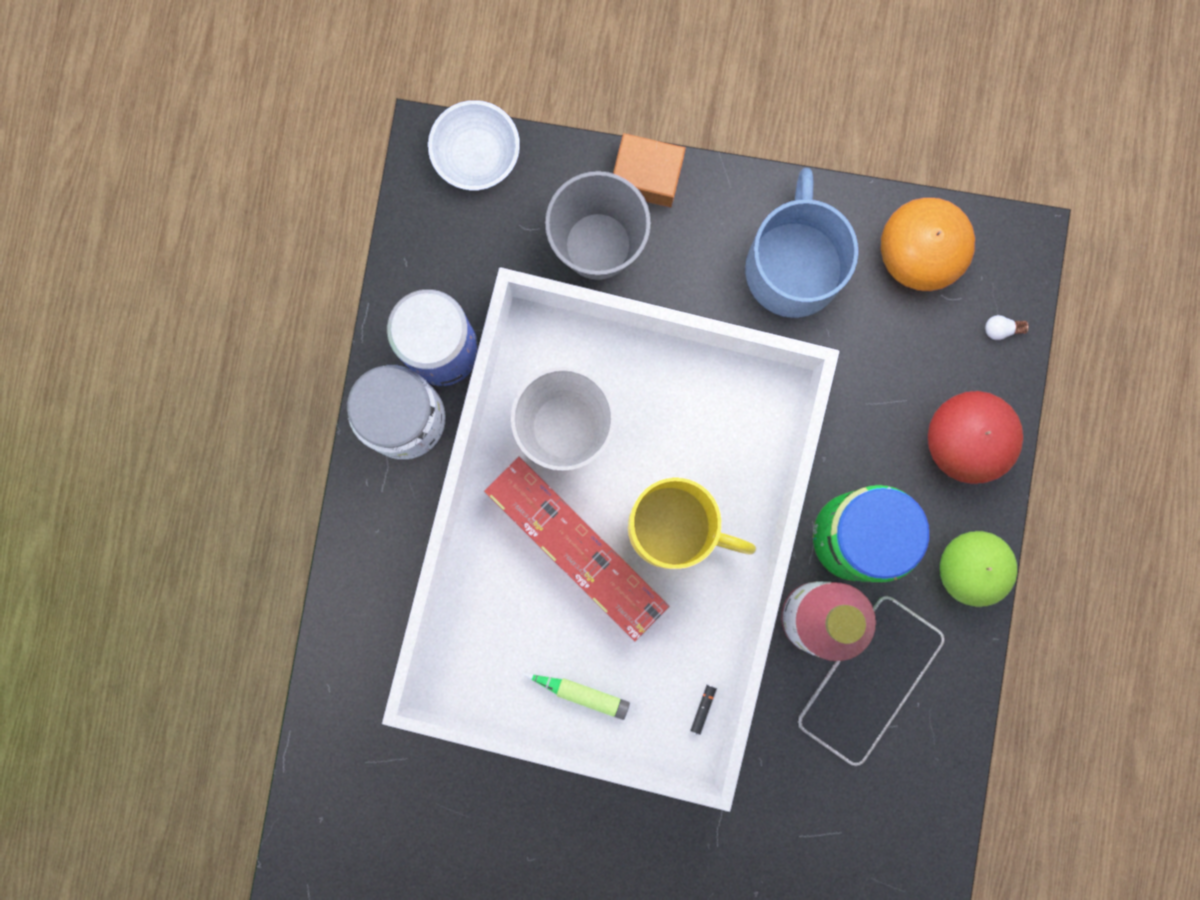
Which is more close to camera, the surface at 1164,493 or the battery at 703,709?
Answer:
the battery at 703,709
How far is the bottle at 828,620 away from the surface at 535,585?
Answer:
0.9 ft
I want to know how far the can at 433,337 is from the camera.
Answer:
4.0 ft
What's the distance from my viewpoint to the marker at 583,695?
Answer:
4.2 ft
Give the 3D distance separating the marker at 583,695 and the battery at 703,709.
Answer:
0.4 ft
